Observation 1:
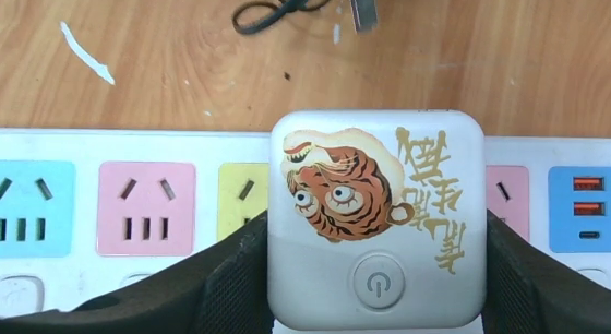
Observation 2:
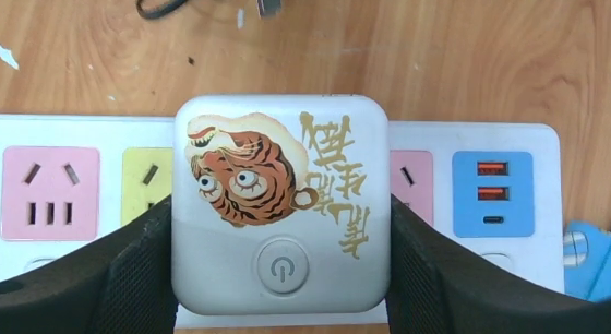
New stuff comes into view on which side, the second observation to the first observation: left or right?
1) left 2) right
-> 1
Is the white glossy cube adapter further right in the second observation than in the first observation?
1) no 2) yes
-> 1
